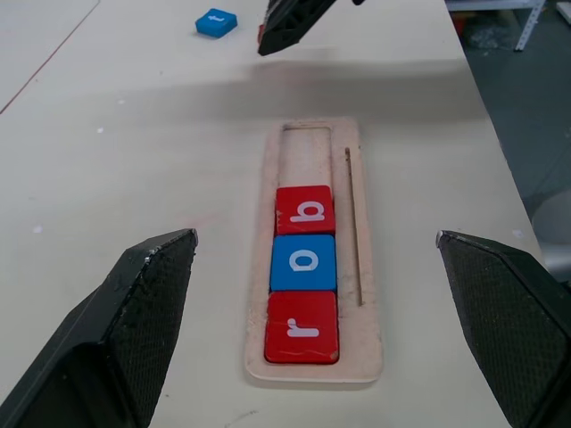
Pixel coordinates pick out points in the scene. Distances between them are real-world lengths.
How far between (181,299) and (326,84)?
227 millimetres

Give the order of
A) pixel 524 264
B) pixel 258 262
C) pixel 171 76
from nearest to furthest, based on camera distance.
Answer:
pixel 524 264 < pixel 258 262 < pixel 171 76

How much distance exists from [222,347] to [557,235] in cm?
31.1

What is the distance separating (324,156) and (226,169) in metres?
0.062

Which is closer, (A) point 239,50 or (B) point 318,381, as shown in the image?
(B) point 318,381

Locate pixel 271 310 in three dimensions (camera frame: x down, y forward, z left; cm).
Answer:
(4.3, 15.7, 0.6)

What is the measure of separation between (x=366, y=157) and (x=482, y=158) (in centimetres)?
7.2

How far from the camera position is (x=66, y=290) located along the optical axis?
176 mm

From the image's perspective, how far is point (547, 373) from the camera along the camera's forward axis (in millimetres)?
61

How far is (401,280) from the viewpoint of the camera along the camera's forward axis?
169mm

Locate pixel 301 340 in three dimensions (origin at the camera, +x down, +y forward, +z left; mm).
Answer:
(53, 147, -7)

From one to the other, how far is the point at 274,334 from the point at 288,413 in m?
0.031

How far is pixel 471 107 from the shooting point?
0.807ft

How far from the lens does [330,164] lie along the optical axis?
0.215m

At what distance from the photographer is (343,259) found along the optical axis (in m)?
0.173

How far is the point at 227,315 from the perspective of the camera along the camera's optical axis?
164 mm

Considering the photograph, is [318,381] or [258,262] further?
[258,262]

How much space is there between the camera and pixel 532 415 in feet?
0.212

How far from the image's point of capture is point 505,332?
0.072 metres

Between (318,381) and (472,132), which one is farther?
(472,132)

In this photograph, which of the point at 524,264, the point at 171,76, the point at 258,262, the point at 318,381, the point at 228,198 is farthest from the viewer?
the point at 171,76

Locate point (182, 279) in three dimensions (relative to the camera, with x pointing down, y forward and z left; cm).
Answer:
(1.7, 9.1, 2.6)

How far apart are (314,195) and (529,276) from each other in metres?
0.131
